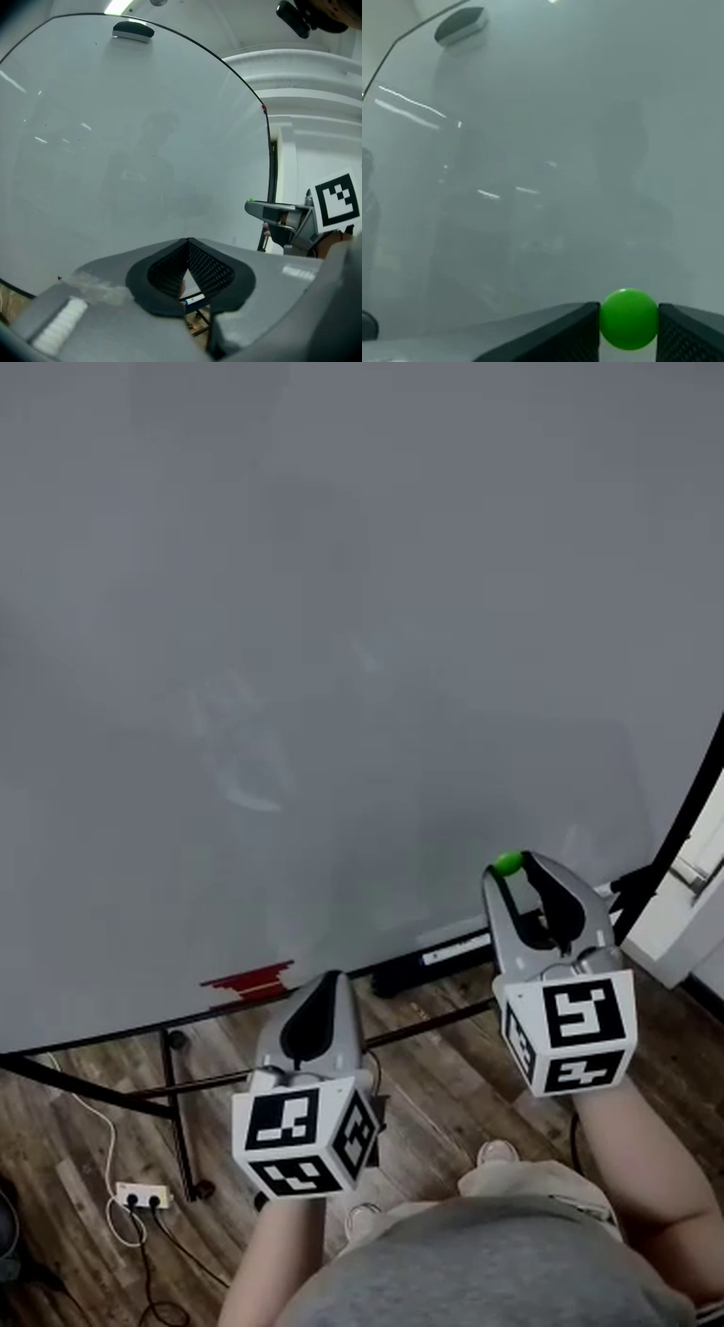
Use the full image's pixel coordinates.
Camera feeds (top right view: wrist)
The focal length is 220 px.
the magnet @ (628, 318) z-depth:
4 inches.
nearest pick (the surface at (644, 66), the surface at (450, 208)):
The surface at (644, 66).
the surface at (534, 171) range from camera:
9 inches.
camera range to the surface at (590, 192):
8 inches.
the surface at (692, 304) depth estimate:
5 inches.
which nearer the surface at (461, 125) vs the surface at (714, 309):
The surface at (714, 309).
